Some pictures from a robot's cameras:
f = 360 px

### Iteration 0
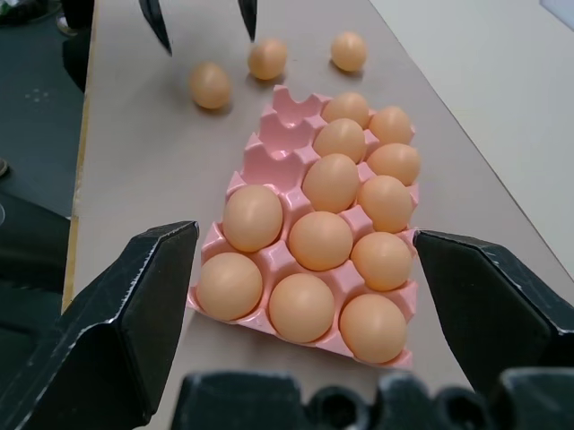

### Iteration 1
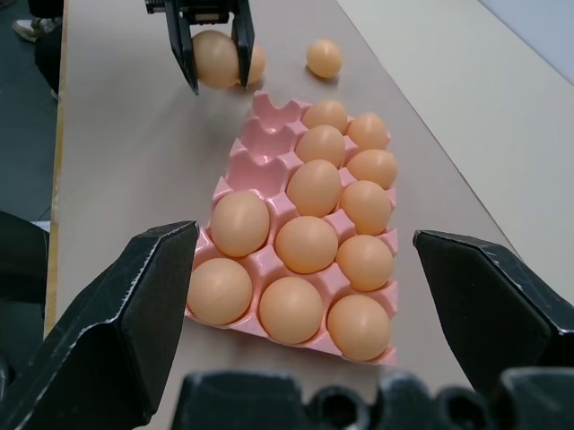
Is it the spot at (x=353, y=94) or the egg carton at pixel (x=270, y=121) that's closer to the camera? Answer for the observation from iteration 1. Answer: Should be the egg carton at pixel (x=270, y=121).
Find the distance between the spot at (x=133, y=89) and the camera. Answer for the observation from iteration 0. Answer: Estimated at 0.336 metres.
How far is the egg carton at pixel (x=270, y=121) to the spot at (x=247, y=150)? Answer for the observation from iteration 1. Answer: approx 0.078 metres
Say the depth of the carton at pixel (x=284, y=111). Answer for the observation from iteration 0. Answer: It's roughly 0.335 metres from the lens.
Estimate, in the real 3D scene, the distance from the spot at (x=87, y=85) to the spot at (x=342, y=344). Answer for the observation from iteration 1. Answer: It's about 0.317 metres.
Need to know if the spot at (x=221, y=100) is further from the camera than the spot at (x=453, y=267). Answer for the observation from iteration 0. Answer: yes
